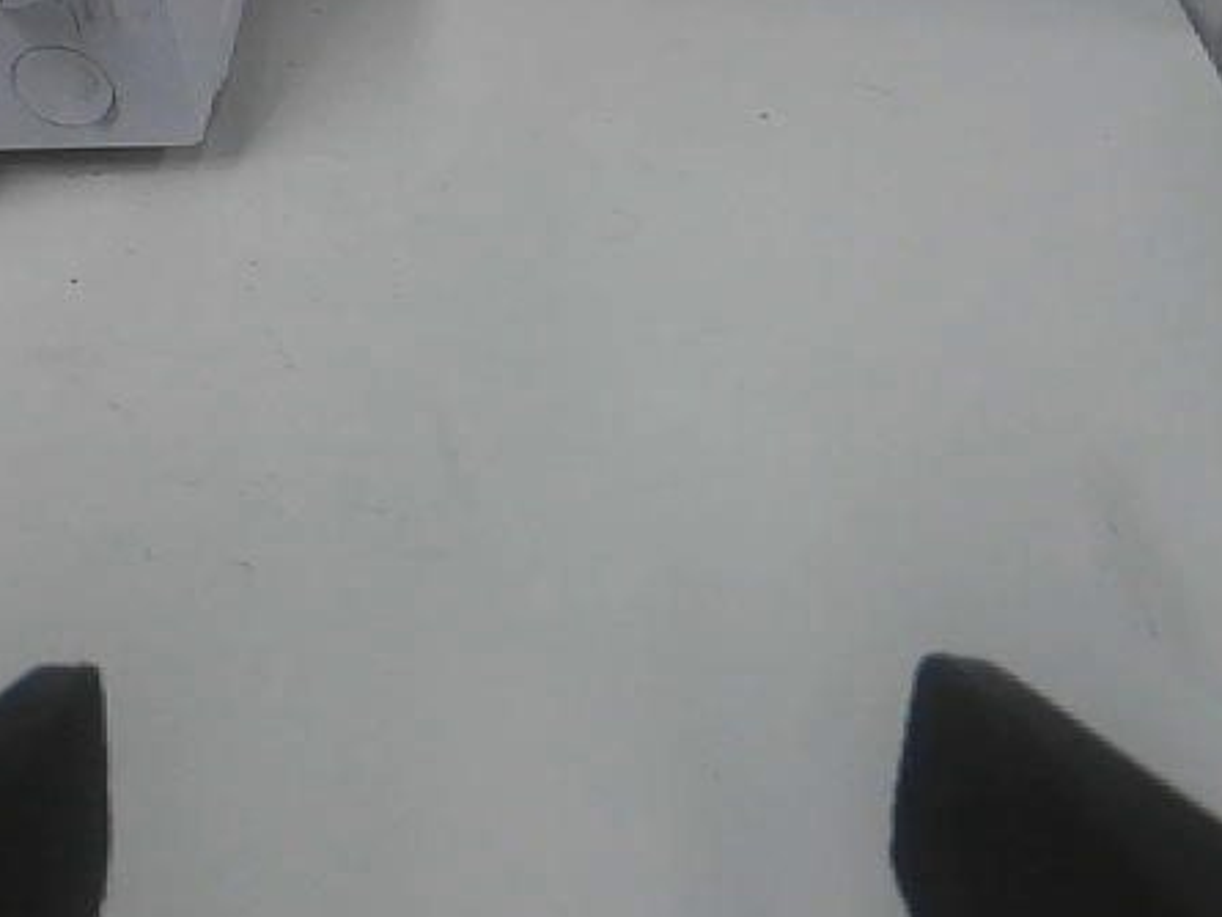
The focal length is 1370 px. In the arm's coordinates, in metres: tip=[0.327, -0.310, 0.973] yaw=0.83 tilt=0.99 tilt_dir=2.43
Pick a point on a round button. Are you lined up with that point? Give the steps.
Round button: pixel (59, 83)
Spot straight below the gripper: below the image
Error right in the image ~ -0.161 m
Error up in the image ~ 0.342 m
Image right, in the arm's axes = (cos(yaw), sin(yaw)) = (cos(0.83), sin(0.83)) = (0.675, 0.738)
Image up, in the arm's axes = (-sin(yaw), cos(yaw)) = (-0.738, 0.675)
Move = error right * image right + error up * image up = -0.161 * (0.675, 0.738) + 0.342 * (-0.738, 0.675) = (-0.361, 0.112) m
New position = tip + move = (0.327, -0.310) + (-0.361, 0.112) = (-0.034, -0.198) m
Length of the move = sqrt((-0.361)**2 + 0.112**2) = 0.378 m
Lined up (within 0.02 m)? 0.378 >= 0.02, so no
